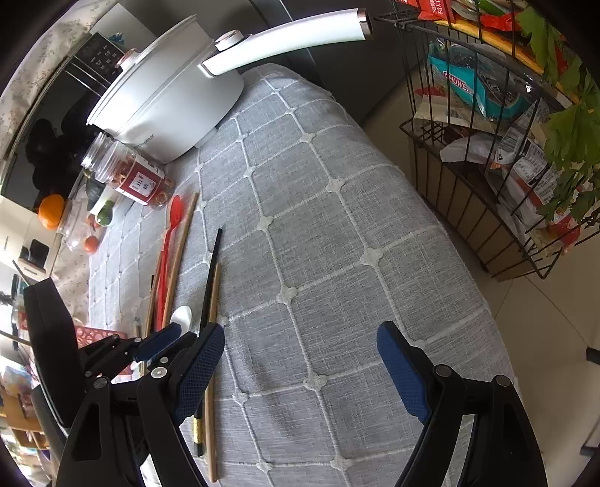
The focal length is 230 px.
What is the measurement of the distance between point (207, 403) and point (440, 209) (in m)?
0.460

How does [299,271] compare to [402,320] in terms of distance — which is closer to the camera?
[402,320]

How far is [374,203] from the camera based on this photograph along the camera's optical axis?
16.8cm

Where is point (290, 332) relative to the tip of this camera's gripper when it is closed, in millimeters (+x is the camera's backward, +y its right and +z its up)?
(-40, -10, -15)

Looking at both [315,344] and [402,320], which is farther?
[315,344]

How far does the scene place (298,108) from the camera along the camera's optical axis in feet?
0.766

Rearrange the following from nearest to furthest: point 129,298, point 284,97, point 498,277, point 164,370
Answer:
point 164,370
point 284,97
point 129,298
point 498,277

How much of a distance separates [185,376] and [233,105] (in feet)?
1.139

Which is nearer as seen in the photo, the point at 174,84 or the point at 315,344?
the point at 315,344

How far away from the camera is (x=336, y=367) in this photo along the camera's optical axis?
0.148m

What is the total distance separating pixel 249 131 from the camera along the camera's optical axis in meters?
0.254

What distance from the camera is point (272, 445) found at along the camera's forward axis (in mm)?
145

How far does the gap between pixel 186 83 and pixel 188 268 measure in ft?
0.777

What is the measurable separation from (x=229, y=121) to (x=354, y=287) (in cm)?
29.5

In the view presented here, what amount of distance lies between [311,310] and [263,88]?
327 millimetres

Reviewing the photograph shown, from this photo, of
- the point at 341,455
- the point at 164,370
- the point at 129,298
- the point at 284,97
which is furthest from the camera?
the point at 129,298

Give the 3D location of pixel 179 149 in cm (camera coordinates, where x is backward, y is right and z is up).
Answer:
(-27.7, -18.1, 16.9)

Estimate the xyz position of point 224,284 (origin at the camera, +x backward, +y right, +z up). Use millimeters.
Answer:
(-207, -72, -19)

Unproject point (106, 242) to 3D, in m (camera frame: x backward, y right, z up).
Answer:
(-0.359, -0.414, 0.044)

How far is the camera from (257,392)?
0.164 m

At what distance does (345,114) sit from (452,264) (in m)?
0.207

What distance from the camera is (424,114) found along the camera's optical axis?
21.9cm

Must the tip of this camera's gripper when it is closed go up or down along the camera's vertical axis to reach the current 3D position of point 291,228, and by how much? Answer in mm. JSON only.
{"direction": "up", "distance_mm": 66}

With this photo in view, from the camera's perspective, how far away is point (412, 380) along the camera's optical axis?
7.2 cm

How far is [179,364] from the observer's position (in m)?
0.075

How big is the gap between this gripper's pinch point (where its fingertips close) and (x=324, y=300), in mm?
40

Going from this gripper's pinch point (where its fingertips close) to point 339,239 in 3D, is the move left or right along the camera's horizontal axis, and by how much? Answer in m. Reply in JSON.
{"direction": "right", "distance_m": 0.027}
